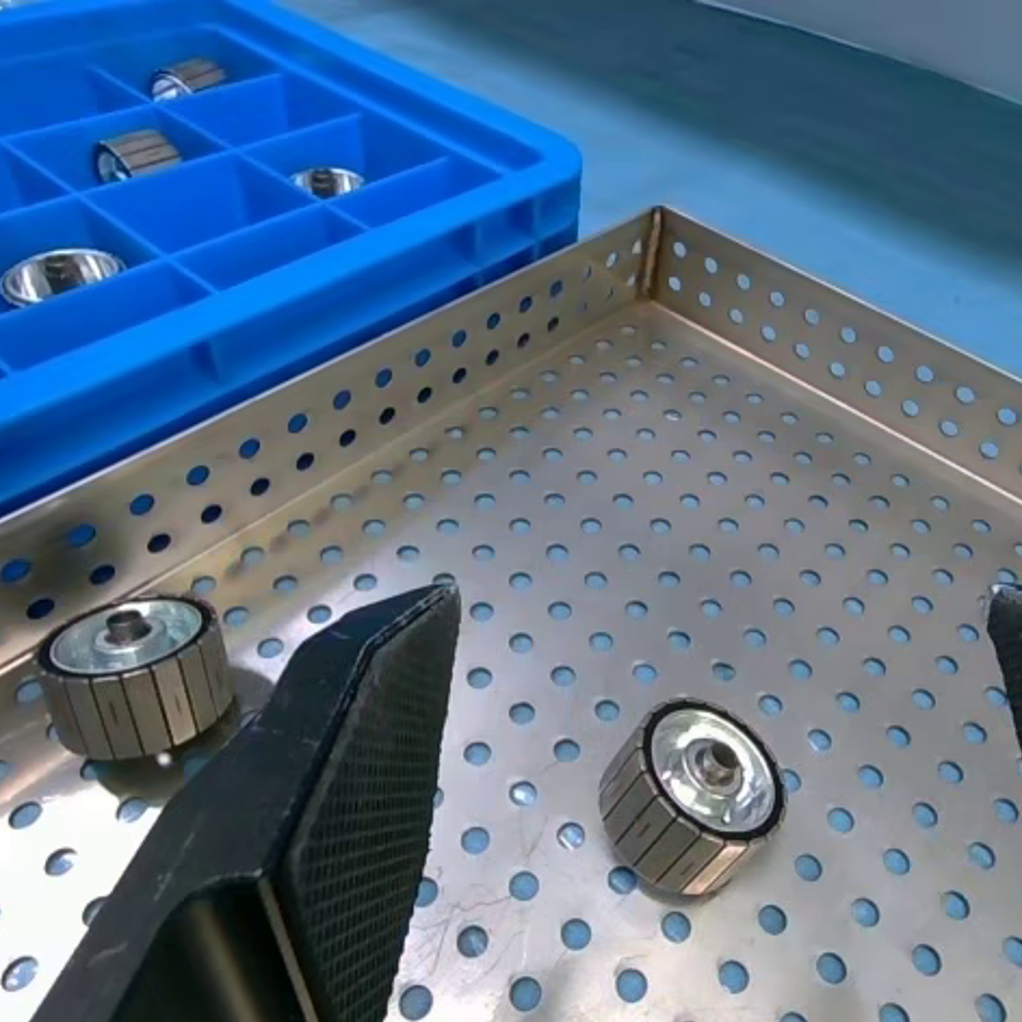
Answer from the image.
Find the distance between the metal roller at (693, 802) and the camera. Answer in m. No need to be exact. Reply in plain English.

Looks like 0.17 m.

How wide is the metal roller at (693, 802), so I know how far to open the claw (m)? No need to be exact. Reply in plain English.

Around 0.04 m, I'd say.

